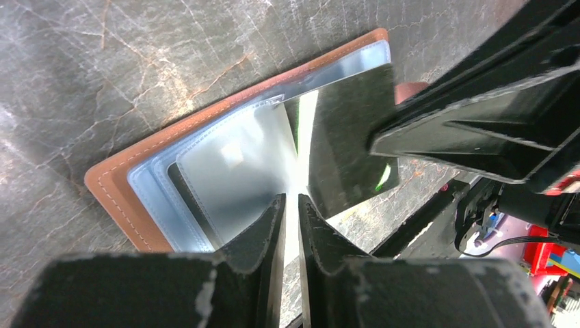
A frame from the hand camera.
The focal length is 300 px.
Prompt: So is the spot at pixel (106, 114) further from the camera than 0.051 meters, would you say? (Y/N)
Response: Y

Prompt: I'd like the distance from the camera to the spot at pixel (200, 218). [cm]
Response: roughly 12.1 centimeters

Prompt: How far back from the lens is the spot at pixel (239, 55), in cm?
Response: roughly 12.1 centimeters

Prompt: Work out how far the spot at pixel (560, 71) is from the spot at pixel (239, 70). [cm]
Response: roughly 12.2 centimeters

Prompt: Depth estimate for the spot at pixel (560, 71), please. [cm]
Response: roughly 10.7 centimeters

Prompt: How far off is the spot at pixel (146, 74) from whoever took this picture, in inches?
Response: roughly 4.0 inches

